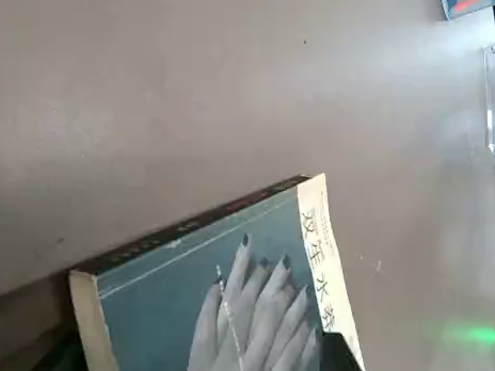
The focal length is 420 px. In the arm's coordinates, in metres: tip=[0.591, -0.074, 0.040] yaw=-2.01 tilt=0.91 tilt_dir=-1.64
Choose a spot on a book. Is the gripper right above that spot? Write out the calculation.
Book: pixel (227, 317)
Going straight down, the gripper lands at: (186, 336)
Gap right in the picture: about 0.028 m
Gap up in the picture: about 0.006 m
Picture right, in the arm's axes = (cos(yaw), sin(yaw)) = (cos(-2.01), sin(-2.01)) = (-0.425, -0.905)
Picture up, in the arm's axes = (-sin(yaw), cos(yaw)) = (0.905, -0.425)
Move = gap right * picture right + gap up * picture up = 0.028 * (-0.425, -0.905) + 0.006 * (0.905, -0.425) = (-0.006, -0.028) m
New position = tip + move = (0.591, -0.074) + (-0.006, -0.028) = (0.585, -0.102) m
Length of the move = sqrt((-0.006)^2 + (-0.028)^2) = 0.029 m
Lined up (within 0.02 m)? 0.029 >= 0.02, so no
